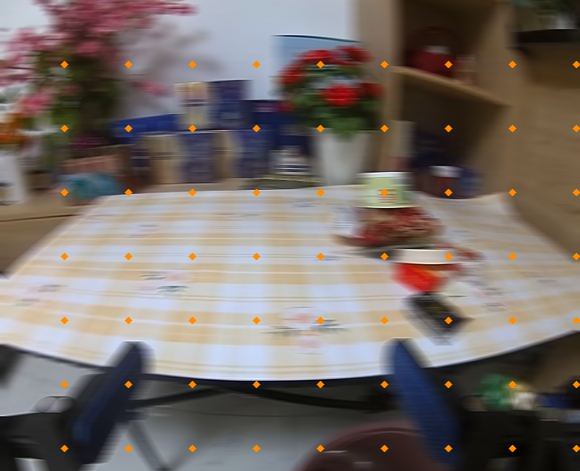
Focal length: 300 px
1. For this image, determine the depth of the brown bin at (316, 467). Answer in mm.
The distance between the lens and the brown bin at (316, 467) is 283 millimeters.
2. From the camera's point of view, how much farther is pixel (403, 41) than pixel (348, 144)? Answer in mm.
Pixel (403, 41) sits deeper in the scene than pixel (348, 144), by 140 millimeters.
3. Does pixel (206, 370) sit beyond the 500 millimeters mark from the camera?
No
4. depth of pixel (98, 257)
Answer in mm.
Seen from the camera, pixel (98, 257) lies at a depth of 389 millimeters.
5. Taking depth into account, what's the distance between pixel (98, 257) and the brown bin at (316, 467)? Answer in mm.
The direct distance between pixel (98, 257) and the brown bin at (316, 467) works out to 433 millimeters.
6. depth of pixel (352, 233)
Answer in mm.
From where the picture was taken, pixel (352, 233) is about 451 millimeters away.
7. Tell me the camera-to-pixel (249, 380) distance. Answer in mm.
The z-distance from the camera to pixel (249, 380) is 224 millimeters.
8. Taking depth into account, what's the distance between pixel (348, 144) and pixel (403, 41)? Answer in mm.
The distance from pixel (348, 144) to pixel (403, 41) is 582 millimeters.
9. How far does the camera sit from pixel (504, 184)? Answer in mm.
In camera coordinates, pixel (504, 184) has a depth of 782 millimeters.
